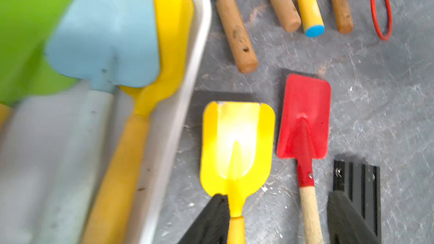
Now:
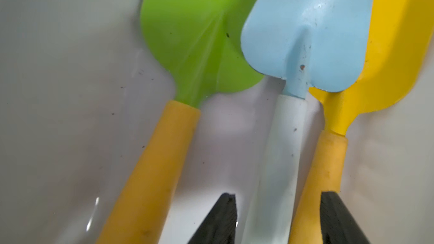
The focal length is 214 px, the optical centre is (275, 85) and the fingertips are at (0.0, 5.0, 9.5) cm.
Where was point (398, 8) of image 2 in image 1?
[175, 29]
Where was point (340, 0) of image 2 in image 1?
[129, 27]
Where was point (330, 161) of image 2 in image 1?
[128, 134]
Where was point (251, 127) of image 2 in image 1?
[68, 119]
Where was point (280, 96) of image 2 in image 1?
[87, 91]
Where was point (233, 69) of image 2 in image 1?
[45, 75]
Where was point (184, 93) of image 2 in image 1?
out of view
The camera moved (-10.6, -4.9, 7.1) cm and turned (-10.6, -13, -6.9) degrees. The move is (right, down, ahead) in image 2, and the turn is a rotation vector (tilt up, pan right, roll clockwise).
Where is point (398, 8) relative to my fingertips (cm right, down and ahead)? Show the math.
Same point in image 1: (175, 29)
Lens distortion: small
Corrected for the turn = (175, 29) rotated by (10.6, 13, 6.9) degrees = (234, -19)
Parallax in x = 234 - 398 = -164 px
Pixels from centre = 234 - 275 = -41 px
Depth = (focal length * move right - pixels from centre * move ahead) / parallax = (214 * (-10.6) - (-41) * 7.1) / (-164) = (-2268.4 - (-291.1)) / (-164) = -1977.3 / (-164) = 12.1 cm
Right of the camera ≈ 6.9 cm
Down from the camera ≈ -4.1 cm
Offset = (right, down, depth) - fingertips = (6.9, -4.1, 12.1) - (0.0, 5.0, 9.5) = (6.9, -9.1, 2.6) cm
Would the fingertips close on that exact spot? no
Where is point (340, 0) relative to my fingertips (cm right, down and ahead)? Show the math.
Same point in image 1: (129, 27)
Lens distortion: small
Corrected for the turn = (129, 27) rotated by (10.6, 13, 6.9) degrees = (194, -23)
Parallax in x = 194 - 340 = -146 px
Pixels from centre = 194 - 275 = -81 px
Depth = (focal length * move right - pixels from centre * move ahead) / parallax = (214 * (-10.6) - (-81) * 7.1) / (-146) = (-2268.4 - (-575.1)) / (-146) = -1693.3 / (-146) = 11.6 cm
Right of the camera ≈ 3.5 cm
Down from the camera ≈ -4.3 cm
Offset = (right, down, depth) - fingertips = (3.5, -4.3, 11.6) - (0.0, 5.0, 9.5) = (3.5, -9.3, 2.1) cm
Would the fingertips close on that exact spot? no
